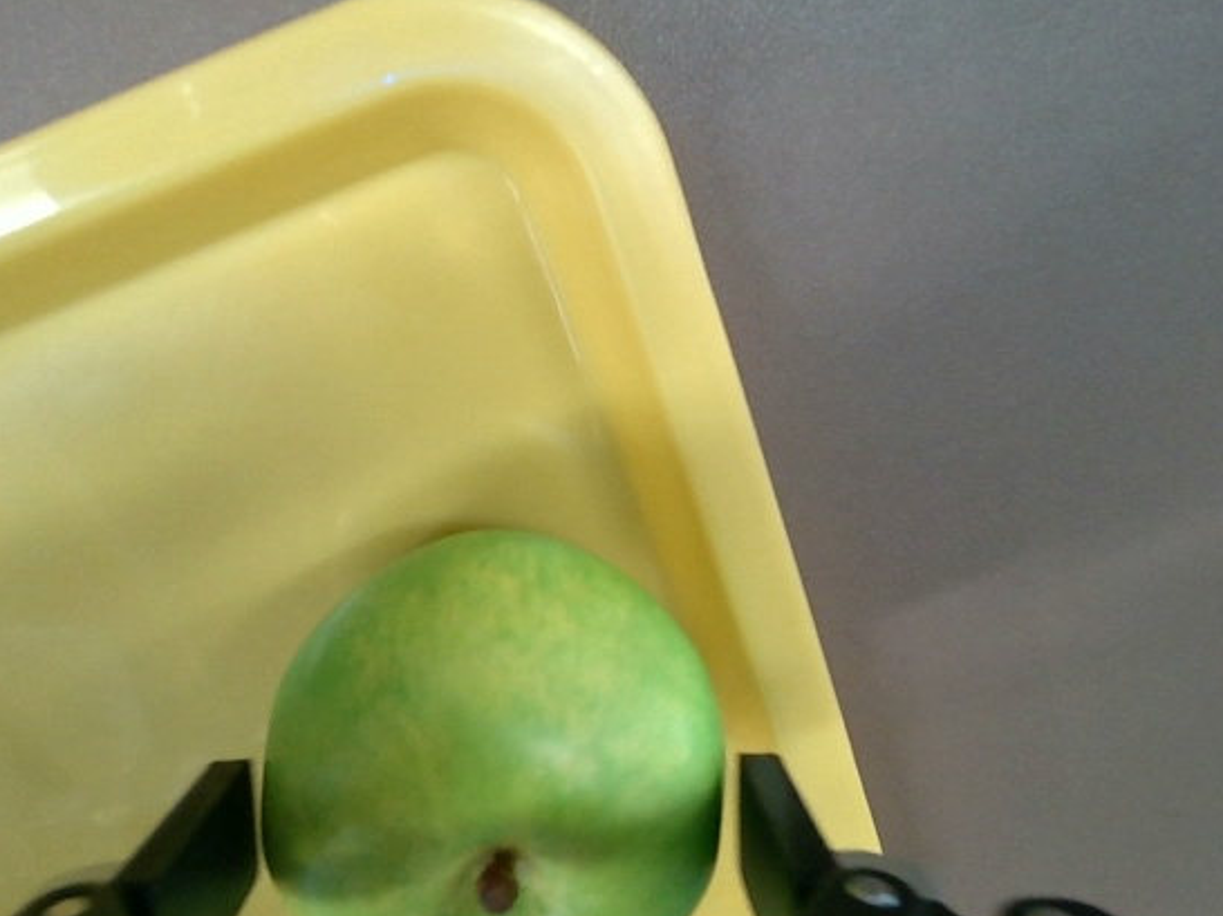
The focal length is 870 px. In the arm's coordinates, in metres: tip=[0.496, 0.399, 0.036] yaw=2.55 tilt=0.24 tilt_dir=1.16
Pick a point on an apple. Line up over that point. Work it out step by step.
Apple: at (496, 762)
Spot straight below the gripper: (496, 778)
Gap right in the image ≈ 0.001 m
Gap up in the image ≈ 0.027 m
Image right, in the arm's axes = (cos(yaw), sin(yaw)) = (cos(2.55), sin(2.55)) = (-0.830, 0.558)
Image up, in the arm's axes = (-sin(yaw), cos(yaw)) = (-0.558, -0.830)
Move = gap right × image right + gap up × image up = 0.001 × (-0.830, 0.558) + 0.027 × (-0.558, -0.830) = (-0.016, -0.022) m
Target = tip + move = (0.496, 0.399) + (-0.016, -0.022) = (0.480, 0.377) m
Distance to move = √((-0.016)² + (-0.022)²) = 0.027 m
Lined up before the move (within 0.02 m)? 0.027 ≥ 0.02, so no
